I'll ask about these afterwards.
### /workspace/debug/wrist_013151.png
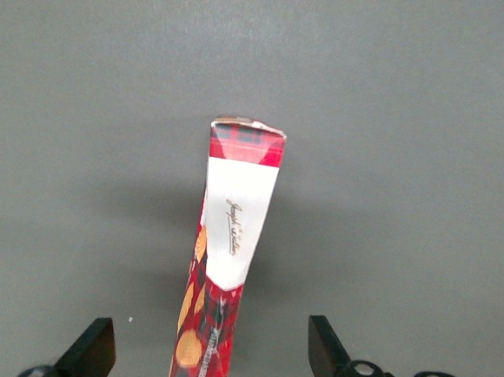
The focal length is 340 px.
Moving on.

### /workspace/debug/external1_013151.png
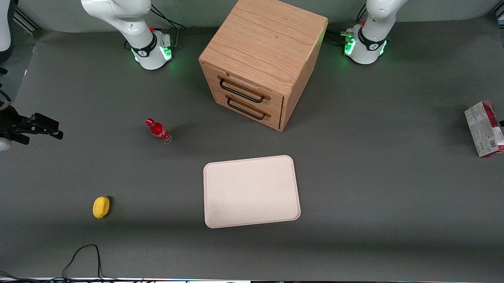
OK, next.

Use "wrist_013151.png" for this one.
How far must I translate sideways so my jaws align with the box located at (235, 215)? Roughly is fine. 14 mm right.
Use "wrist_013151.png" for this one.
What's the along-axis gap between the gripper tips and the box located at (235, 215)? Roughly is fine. Approximately 35 mm.
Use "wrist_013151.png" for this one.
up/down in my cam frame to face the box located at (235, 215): The answer is up.
